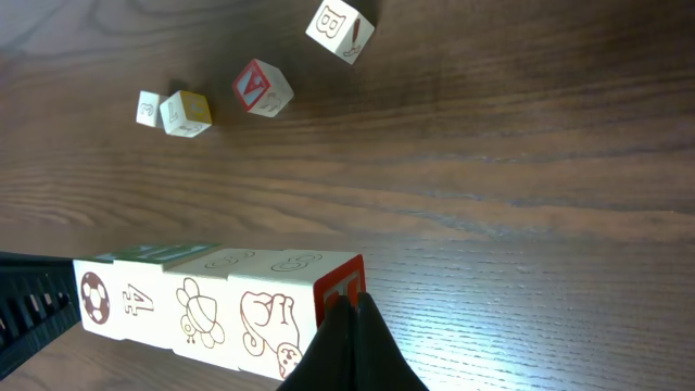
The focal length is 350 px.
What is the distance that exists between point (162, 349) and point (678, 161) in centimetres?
45.6

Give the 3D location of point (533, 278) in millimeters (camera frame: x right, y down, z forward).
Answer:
(113, 50, 209)

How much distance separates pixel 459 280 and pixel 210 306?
0.562ft

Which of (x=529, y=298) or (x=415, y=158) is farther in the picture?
(x=415, y=158)

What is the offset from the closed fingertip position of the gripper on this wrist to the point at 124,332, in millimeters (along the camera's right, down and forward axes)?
(-80, 16, 33)

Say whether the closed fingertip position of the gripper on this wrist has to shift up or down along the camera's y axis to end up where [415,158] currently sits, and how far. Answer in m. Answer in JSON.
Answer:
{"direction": "up", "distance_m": 0.059}

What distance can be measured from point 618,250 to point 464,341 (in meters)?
0.104

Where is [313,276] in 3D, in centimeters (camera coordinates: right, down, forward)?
(-0.8, 2.1, 9.2)

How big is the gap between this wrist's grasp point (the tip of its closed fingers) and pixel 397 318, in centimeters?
16.9

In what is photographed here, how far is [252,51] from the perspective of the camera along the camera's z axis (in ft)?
1.002

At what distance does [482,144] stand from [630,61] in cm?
8.4

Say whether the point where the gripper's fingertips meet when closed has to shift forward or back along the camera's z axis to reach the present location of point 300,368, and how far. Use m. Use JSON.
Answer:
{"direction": "back", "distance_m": 0.034}

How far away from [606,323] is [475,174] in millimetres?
109

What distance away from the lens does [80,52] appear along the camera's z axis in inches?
17.15

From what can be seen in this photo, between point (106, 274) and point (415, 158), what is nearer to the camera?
point (106, 274)

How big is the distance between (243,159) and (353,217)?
0.390ft

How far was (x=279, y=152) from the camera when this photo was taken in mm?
295

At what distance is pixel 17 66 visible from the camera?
51.7 centimetres

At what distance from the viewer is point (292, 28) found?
0.285 metres

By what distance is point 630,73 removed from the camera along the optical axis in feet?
0.606

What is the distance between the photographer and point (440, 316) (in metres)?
0.236

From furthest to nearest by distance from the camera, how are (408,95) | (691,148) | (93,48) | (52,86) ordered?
(52,86) > (93,48) > (408,95) > (691,148)

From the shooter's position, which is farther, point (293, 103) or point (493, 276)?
point (293, 103)

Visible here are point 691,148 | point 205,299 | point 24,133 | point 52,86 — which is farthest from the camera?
point 24,133

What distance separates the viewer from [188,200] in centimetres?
35.0

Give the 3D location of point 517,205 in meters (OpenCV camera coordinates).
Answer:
(0.105, 0.007, 0.212)

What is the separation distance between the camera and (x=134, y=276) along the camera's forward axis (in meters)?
0.120
